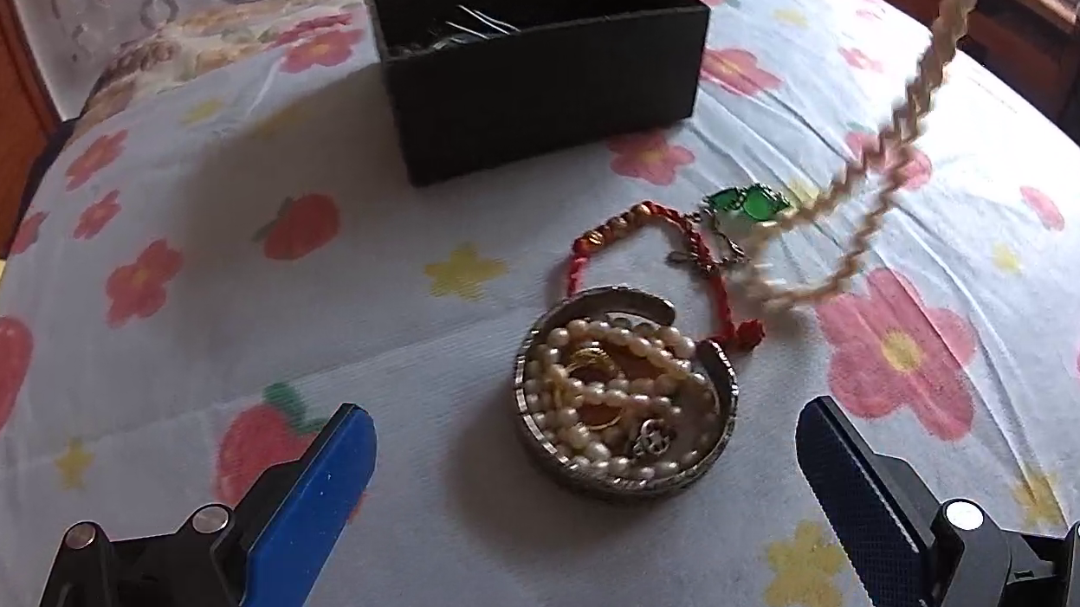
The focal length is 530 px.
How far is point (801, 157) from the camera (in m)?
0.220
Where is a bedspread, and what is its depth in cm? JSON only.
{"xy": [416, 534], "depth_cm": 11.5}
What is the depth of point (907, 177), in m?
0.216
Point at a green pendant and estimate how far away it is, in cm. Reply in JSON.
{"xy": [749, 203], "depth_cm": 18.7}
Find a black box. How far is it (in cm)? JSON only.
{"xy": [541, 58], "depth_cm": 17.8}
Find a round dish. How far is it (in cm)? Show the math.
Location: (625, 391)
Edges: (535, 323), (705, 471)
Size in pixels = sqrt((705 - 535)^2 + (471 - 323)^2) = 225 px
True size: about 5.9 cm
Distance = focal length * true size / size in pixels = 530 * 5.9 / 225 = 13.9 cm
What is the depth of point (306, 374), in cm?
14.3
